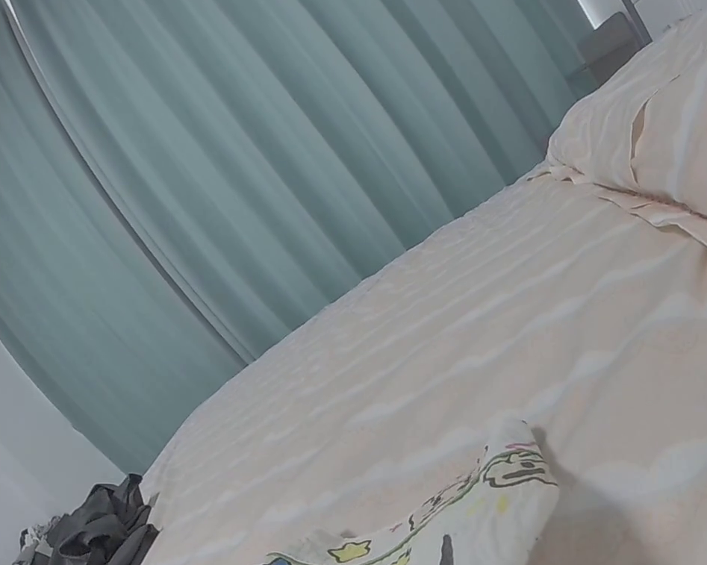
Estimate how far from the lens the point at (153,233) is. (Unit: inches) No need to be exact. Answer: Approximately 65 inches
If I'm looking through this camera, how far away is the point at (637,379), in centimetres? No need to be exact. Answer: Approximately 13 centimetres
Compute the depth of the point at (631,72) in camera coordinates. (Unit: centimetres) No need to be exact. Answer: Approximately 48 centimetres
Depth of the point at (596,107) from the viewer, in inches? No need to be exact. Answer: Approximately 18 inches
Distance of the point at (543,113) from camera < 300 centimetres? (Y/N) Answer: Y
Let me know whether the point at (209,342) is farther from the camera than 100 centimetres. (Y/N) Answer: Y
